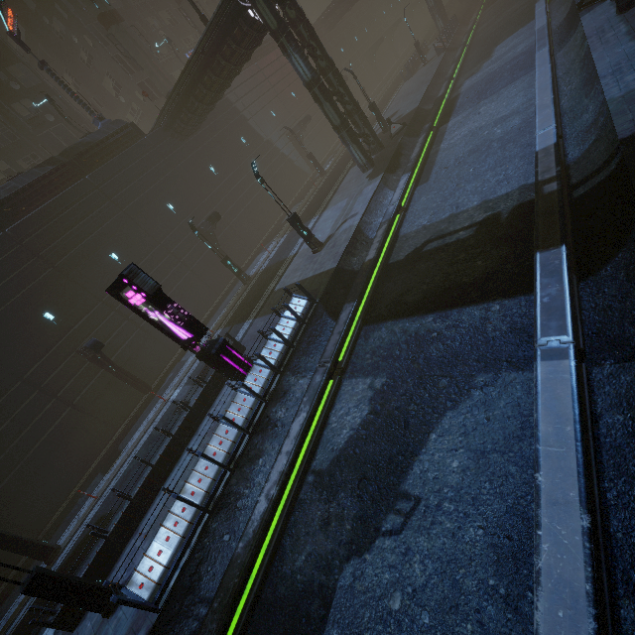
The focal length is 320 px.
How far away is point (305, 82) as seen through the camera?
19.6 metres

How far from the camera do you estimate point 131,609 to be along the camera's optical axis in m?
8.73

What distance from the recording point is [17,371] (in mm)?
17656

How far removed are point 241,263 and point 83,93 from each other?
97.0 ft

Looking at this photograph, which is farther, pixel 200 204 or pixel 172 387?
pixel 200 204

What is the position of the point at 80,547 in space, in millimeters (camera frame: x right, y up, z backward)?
(-9753, -9467, -13086)

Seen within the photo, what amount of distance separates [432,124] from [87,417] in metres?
29.2

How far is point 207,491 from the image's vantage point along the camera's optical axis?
9.59 metres

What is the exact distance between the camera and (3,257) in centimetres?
1791

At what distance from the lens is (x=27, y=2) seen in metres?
32.3

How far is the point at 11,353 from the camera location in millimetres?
17609

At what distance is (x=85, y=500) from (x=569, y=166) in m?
25.4

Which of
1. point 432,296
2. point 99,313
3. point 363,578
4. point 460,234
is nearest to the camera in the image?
point 363,578

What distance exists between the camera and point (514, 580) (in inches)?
201

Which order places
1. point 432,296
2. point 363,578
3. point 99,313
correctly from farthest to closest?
point 99,313
point 432,296
point 363,578

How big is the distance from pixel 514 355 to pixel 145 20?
175ft

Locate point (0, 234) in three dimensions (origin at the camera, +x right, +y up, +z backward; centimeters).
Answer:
(-1796, 469, -1798)

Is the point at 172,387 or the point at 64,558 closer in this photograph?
the point at 64,558

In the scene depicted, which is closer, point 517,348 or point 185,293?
point 517,348

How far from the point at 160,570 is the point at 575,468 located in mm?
9975

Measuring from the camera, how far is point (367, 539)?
7008 millimetres

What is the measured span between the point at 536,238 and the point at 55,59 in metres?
50.0

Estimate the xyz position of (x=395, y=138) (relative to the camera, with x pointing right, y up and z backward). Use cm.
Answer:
(577, 1327, -2353)
